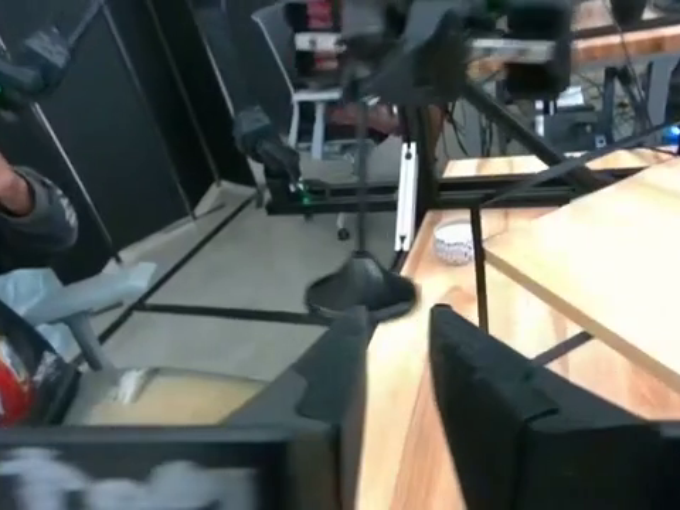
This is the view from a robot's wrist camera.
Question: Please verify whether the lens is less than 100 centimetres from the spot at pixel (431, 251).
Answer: Yes.

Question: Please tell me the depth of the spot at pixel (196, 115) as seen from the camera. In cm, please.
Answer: Maybe 315.1 centimetres.

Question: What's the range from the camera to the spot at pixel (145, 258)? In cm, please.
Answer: Estimated at 271.8 centimetres.

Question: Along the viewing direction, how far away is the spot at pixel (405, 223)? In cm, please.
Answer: It's about 61.6 centimetres away.

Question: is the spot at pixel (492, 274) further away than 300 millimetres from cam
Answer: Yes.

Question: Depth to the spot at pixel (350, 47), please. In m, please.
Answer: Approximately 0.256 metres.

